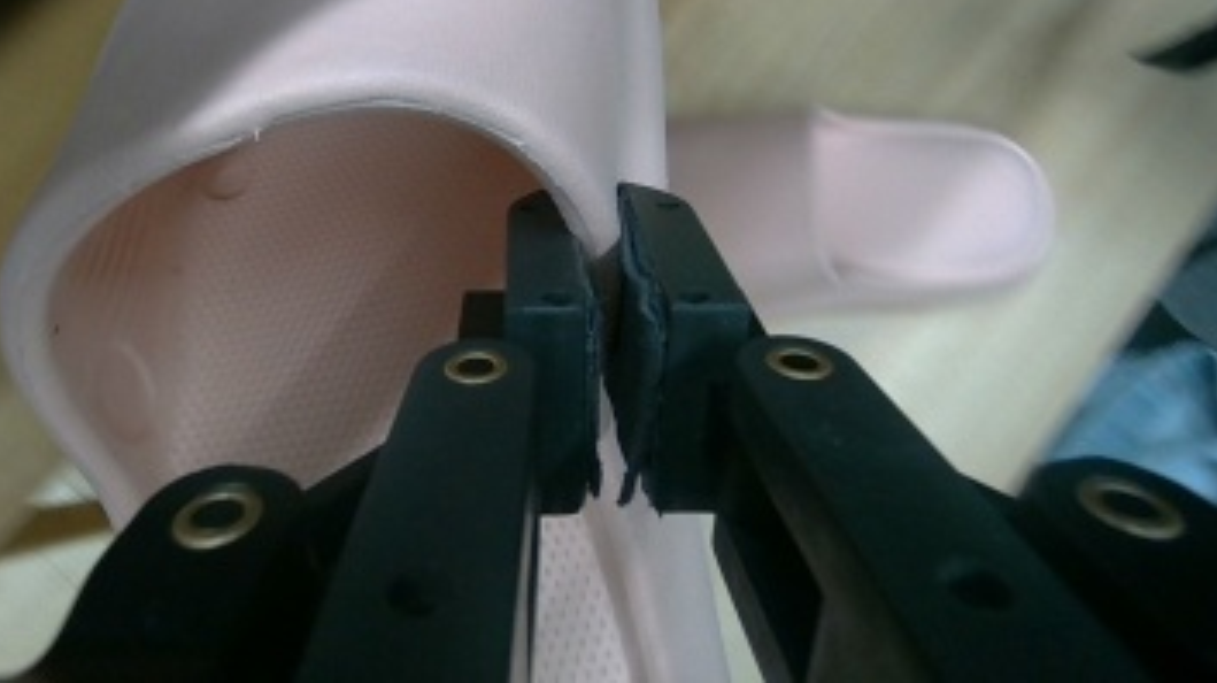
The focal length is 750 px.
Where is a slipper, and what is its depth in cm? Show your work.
Position in the image: (863, 212)
Edge pixels: (856, 119), (870, 301)
Size in pixels = sqrt((870 - 856)**2 + (301 - 119)**2) = 183 px
True size ~ 8.9 cm
Depth = focal length * true size / size in pixels = 750 * 8.9 / 183 = 36.5 cm
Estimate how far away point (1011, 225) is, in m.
0.351
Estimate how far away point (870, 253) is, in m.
0.349
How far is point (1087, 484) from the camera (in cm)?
6.2
